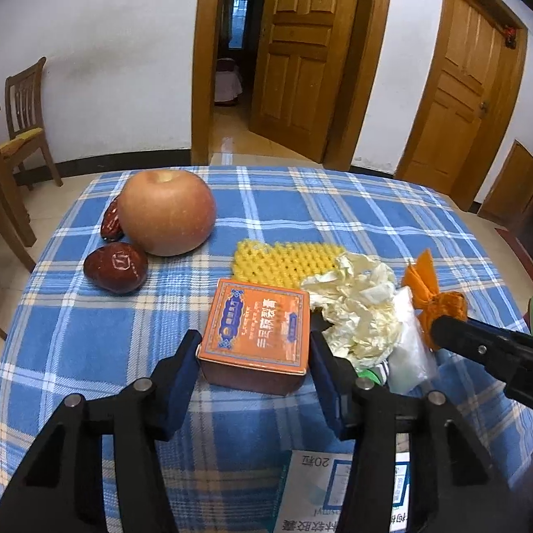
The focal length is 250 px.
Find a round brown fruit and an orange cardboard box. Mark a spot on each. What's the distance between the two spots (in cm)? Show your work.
Round brown fruit: at (168, 213), depth ≈ 15.5 cm
Orange cardboard box: at (254, 345), depth ≈ 10.5 cm
Offset across the image ≈ 9.0 cm
Depth offset = 15.5 - 10.5 = 5.0 cm
Distance = sqrt(offset across the image^2 + depth offset^2) = sqrt(9.0^2 + 5.0^2) = 10.3 cm
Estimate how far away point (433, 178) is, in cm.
166.6
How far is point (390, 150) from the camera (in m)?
1.326
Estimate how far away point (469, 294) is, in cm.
19.7
